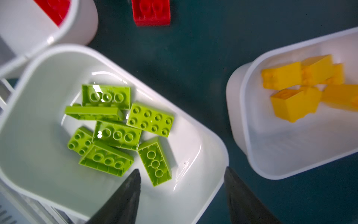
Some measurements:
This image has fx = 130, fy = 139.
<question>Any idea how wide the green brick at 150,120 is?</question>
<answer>Around 33 millimeters</answer>
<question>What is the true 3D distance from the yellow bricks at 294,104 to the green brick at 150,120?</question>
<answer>Around 225 millimeters</answer>
